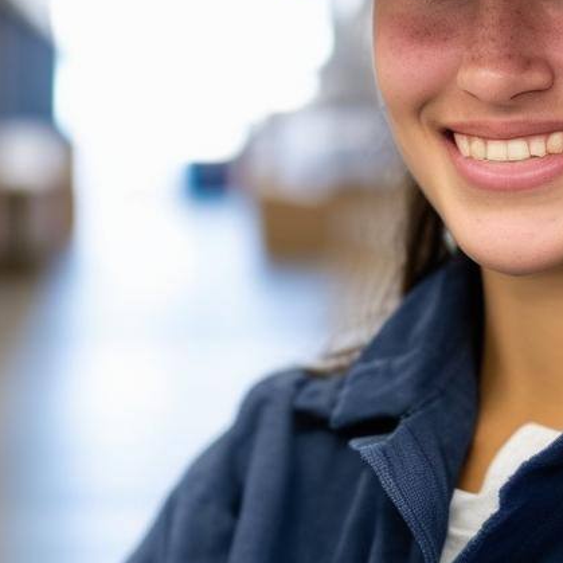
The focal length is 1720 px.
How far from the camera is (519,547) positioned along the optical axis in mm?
1332

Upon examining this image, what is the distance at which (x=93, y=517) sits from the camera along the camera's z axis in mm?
5418

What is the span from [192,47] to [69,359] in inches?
647

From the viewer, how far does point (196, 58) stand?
24997mm

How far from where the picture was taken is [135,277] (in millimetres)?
12427

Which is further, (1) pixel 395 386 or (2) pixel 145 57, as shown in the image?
(2) pixel 145 57

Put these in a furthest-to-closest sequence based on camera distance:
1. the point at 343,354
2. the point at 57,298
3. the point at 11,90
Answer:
the point at 11,90 > the point at 57,298 > the point at 343,354

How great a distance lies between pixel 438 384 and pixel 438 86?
28 cm

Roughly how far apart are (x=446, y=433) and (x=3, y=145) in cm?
1286

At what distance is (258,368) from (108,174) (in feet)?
62.3

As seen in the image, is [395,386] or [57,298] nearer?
[395,386]

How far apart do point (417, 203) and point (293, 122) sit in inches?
472

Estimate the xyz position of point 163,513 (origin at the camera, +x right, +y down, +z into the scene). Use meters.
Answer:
(-0.11, 0.22, 1.65)

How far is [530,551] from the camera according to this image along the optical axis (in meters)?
1.34

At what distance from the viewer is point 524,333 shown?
149cm

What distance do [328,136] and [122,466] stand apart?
20.6 feet

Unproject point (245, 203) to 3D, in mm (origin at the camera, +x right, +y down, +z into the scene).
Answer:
(-458, -988, 21850)

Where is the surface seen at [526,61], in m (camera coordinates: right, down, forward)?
(0.19, -0.17, 1.33)

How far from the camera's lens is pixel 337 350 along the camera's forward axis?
181 centimetres

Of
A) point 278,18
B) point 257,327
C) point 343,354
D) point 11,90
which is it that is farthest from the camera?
point 278,18

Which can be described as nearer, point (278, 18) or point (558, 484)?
point (558, 484)

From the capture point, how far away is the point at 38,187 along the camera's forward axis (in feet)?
43.2

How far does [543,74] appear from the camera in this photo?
4.36 ft
